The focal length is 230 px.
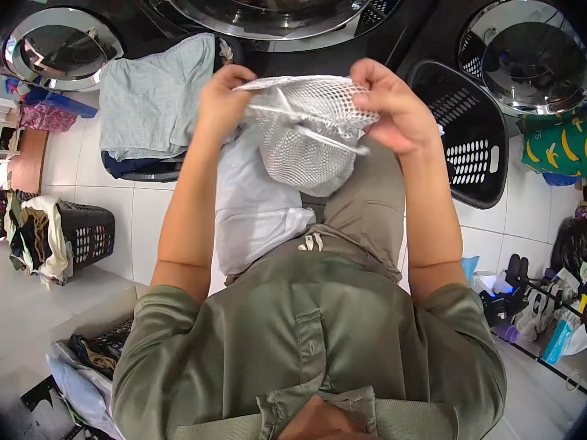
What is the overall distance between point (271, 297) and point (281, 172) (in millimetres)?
211

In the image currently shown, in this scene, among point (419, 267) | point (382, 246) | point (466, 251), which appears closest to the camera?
point (419, 267)

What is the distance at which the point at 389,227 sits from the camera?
43.1cm

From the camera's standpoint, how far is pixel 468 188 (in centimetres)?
51.8

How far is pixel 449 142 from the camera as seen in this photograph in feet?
2.114

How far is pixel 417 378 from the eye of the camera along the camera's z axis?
0.132 metres

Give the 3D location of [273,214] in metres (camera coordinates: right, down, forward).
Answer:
(-0.039, -0.011, 0.434)

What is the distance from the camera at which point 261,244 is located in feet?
1.386

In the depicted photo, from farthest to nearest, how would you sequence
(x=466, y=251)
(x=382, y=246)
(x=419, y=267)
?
(x=466, y=251) > (x=382, y=246) > (x=419, y=267)

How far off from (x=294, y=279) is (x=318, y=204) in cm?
26.9

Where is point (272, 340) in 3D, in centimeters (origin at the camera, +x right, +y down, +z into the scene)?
(-2.0, 11.9, 19.9)

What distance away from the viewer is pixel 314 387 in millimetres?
141

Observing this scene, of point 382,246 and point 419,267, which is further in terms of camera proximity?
point 382,246

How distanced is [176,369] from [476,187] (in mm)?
747

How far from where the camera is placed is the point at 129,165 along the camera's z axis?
40.4cm

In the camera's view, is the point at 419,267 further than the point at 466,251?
No

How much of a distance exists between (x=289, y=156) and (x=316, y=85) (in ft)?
0.429

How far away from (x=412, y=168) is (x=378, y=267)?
0.778 feet

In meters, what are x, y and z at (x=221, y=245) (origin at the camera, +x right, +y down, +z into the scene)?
(-0.146, 0.052, 0.442)

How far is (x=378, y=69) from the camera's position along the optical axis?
178 mm

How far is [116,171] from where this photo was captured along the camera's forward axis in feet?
1.296

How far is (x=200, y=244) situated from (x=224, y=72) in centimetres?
24.2
